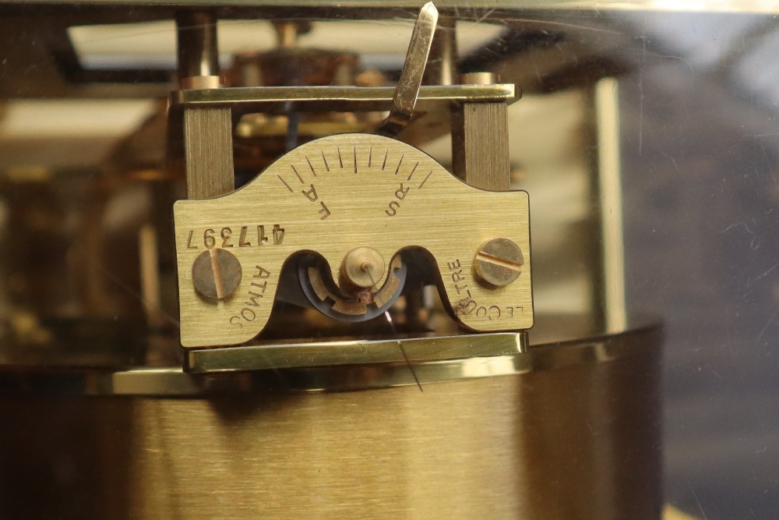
the brass regulator plate seen at x=345, y=221 distance from viewpoint ... 9 centimeters
distance the slotted brass screw seen at x=216, y=274 to the brass regulator plate seen at x=345, y=221 ... 1 centimeter
